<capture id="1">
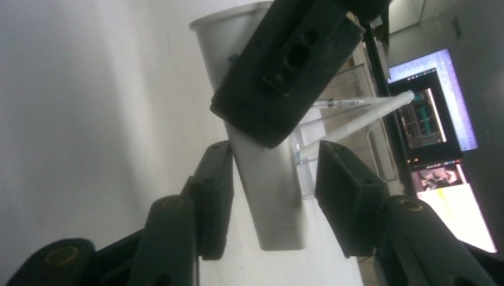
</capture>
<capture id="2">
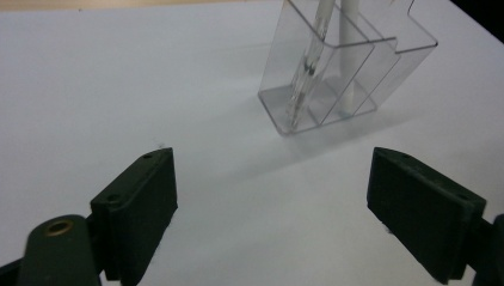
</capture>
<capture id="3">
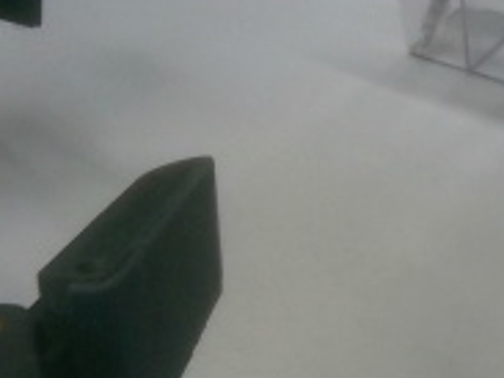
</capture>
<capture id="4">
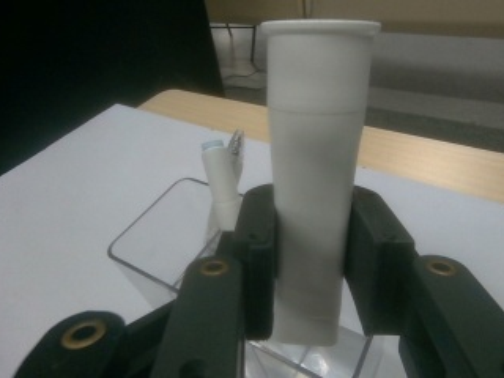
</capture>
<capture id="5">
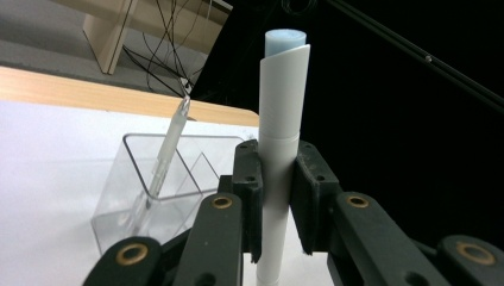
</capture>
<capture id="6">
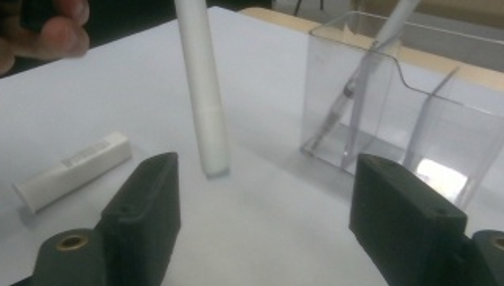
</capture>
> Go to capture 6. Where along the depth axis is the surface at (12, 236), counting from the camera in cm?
22.5
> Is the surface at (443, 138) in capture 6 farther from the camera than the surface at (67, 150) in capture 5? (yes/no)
no
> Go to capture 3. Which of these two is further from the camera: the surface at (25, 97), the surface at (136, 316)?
surface at (25, 97)
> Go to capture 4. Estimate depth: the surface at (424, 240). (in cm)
25.9
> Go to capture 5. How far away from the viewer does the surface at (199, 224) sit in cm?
6.1
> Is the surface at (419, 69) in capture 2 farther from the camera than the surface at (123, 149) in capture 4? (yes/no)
no
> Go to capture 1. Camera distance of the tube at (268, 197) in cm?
9.9
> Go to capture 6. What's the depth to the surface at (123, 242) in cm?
6.5
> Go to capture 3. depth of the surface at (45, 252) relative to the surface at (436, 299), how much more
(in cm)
8.1
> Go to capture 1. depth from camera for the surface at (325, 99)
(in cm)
28.0
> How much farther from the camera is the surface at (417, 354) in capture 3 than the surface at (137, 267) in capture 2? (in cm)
12.3
